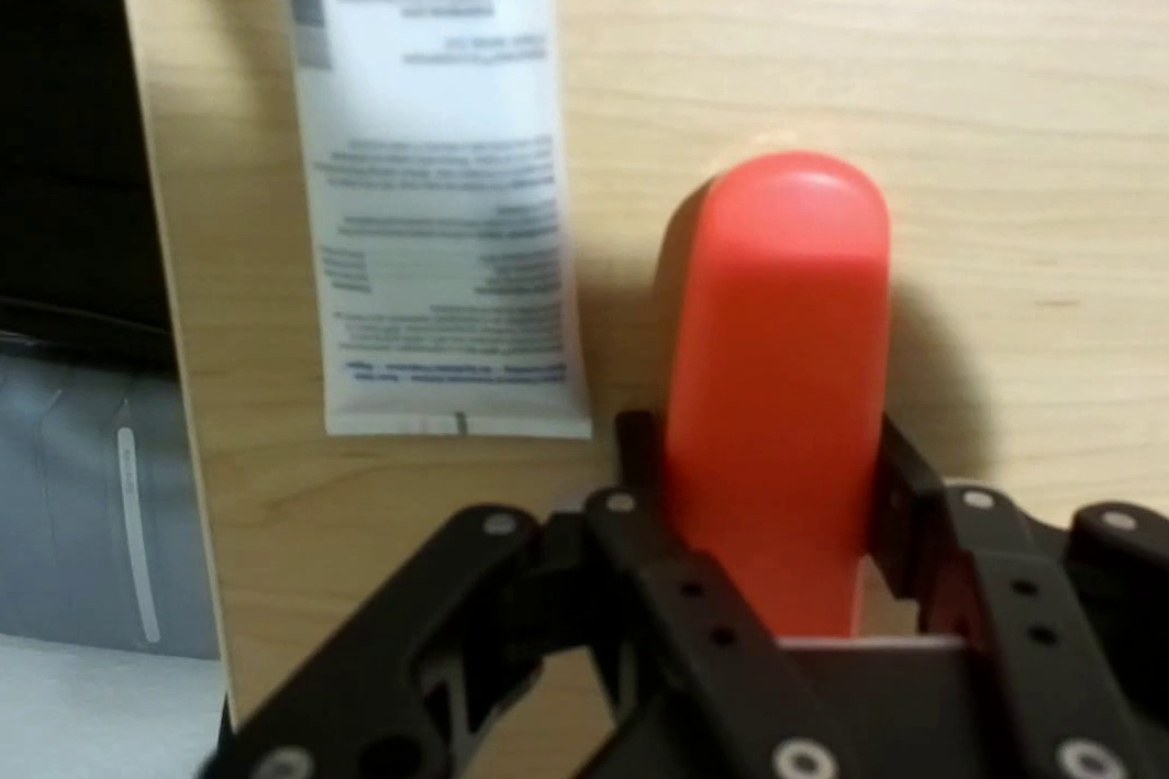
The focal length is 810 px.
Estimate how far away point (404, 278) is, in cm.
13.8
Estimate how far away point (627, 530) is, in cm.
11.7
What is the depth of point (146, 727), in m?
0.853
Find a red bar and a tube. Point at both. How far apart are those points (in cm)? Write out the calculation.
Red bar: pixel (786, 351), depth ≈ 14.4 cm
Tube: pixel (441, 230), depth ≈ 13.3 cm
Offset across the image ≈ 6.2 cm
Depth offset = 14.4 − 13.3 = 1.1 cm
Total distance = √(offset across the image² + depth offset²) = √(6.2² + 1.1²) = 6.3 cm
